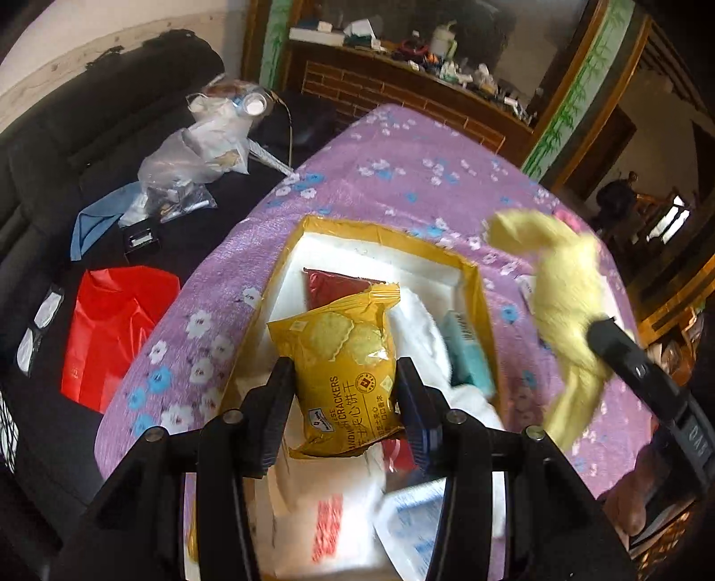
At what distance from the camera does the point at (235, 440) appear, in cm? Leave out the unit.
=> 6.6
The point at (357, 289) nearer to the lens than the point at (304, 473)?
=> no
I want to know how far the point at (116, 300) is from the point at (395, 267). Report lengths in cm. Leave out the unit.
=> 54.6
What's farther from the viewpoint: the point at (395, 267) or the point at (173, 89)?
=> point at (173, 89)
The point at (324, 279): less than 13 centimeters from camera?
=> no
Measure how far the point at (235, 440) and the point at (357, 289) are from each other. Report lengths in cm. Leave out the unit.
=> 16.5
